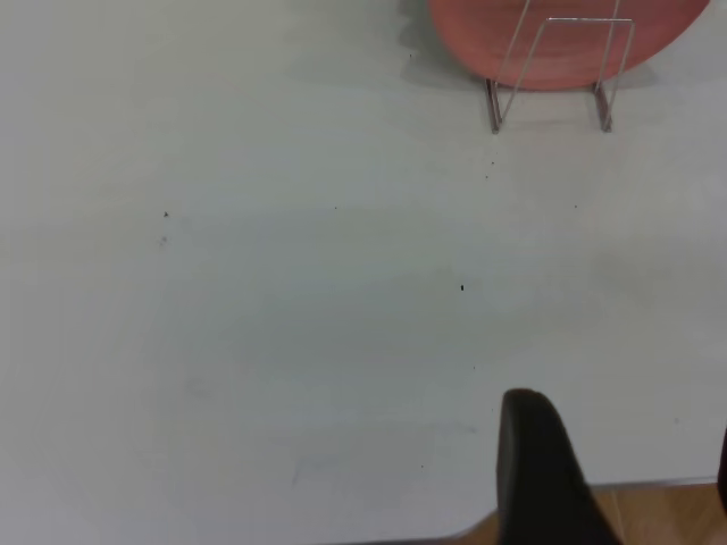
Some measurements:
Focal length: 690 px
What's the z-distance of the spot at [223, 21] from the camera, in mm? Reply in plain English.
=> The camera is 576 mm from the spot at [223, 21].
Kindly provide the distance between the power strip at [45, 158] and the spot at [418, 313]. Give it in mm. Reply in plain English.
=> I can't see the power strip here.
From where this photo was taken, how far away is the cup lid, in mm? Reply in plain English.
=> I can't see the cup lid here.
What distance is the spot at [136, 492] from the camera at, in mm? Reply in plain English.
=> Depth: 409 mm.
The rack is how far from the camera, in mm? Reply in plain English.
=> About 535 mm from the camera.
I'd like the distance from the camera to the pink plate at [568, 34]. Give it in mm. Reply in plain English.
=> Somewhere near 508 mm.
